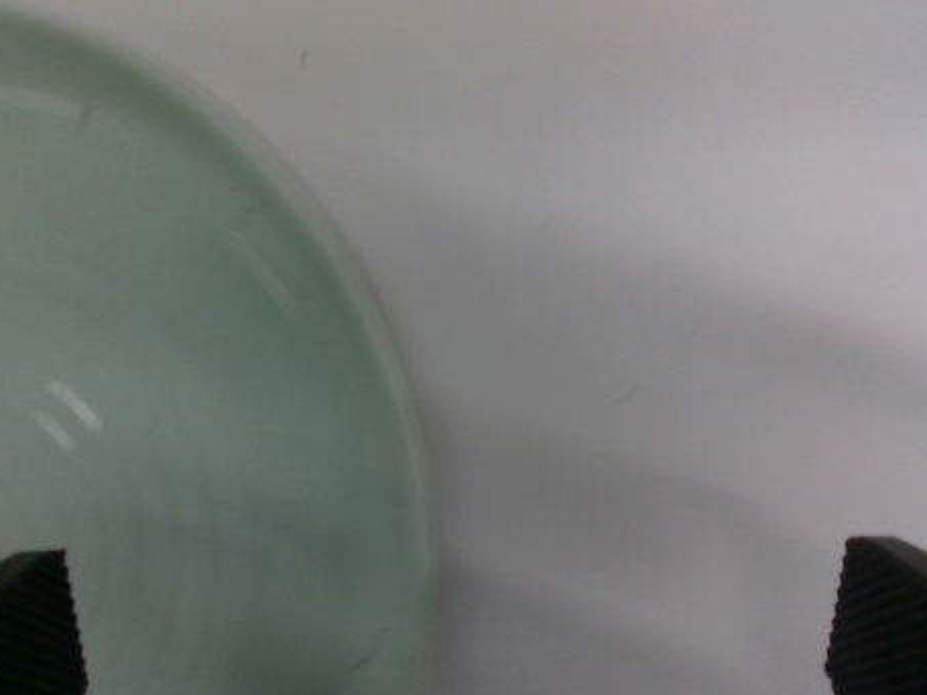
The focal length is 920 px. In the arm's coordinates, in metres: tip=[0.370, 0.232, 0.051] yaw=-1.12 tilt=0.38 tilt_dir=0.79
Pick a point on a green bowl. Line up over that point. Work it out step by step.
Green bowl: at (177, 346)
Going straight down, the gripper lands at: (490, 556)
Error right in the picture ~ -0.055 m
Error up in the picture ~ 0.037 m
Picture right, in the arm's axes = (cos(yaw), sin(yaw)) = (cos(-1.12), sin(-1.12)) = (0.436, -0.900)
Picture up, in the arm's axes = (-sin(yaw), cos(yaw)) = (0.900, 0.436)
Move = error right * picture right + error up * picture up = -0.055 * (0.436, -0.900) + 0.037 * (0.900, 0.436) = (0.009, 0.066) m
Target = tip + move = (0.370, 0.232) + (0.009, 0.066) = (0.379, 0.298) m
Length of the move = sqrt(0.009**2 + 0.066**2) = 0.067 m
Lined up to begin with (within 0.02 m)? 0.067 >= 0.02, so no
